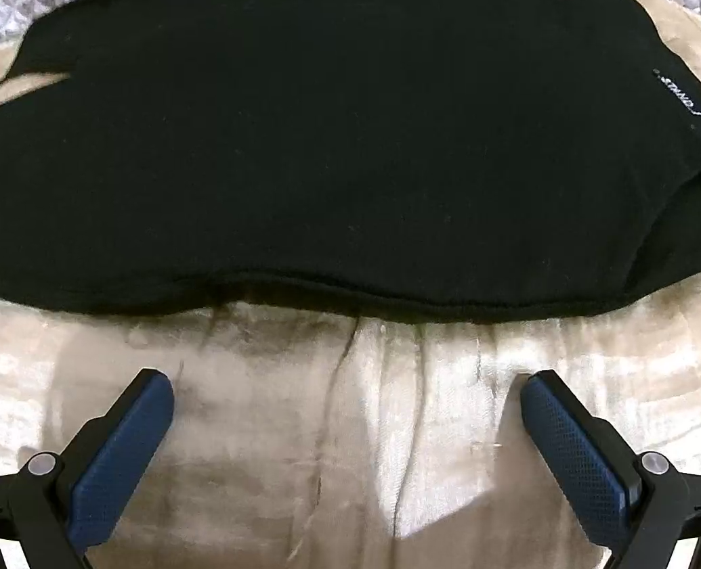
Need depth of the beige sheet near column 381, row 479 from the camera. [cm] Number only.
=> 9.8
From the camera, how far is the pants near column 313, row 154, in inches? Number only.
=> 5.8
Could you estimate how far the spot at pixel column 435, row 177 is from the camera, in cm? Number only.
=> 13.7
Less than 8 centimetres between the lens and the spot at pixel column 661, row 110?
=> no
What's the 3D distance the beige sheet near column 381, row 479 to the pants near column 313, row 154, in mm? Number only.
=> 110
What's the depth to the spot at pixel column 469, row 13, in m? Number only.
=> 0.211
